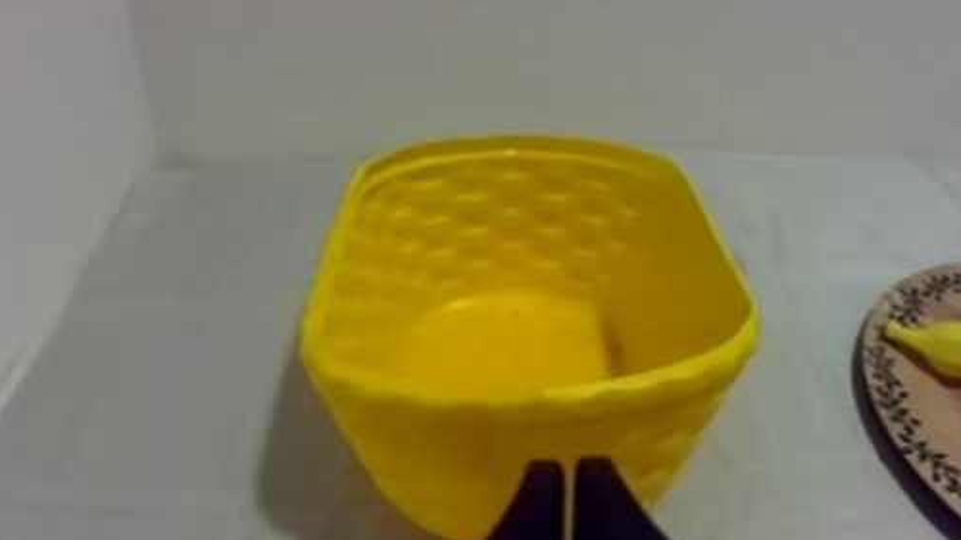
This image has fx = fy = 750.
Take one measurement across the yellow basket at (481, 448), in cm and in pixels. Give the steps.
Actual span ≈ 19.1 cm
Opposite edges: (308, 373), (744, 281)
Span in the image = √((744 − 308)² + (373 − 281)²) = 446 px
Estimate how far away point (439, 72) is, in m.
0.653
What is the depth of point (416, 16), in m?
0.621
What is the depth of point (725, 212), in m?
0.613
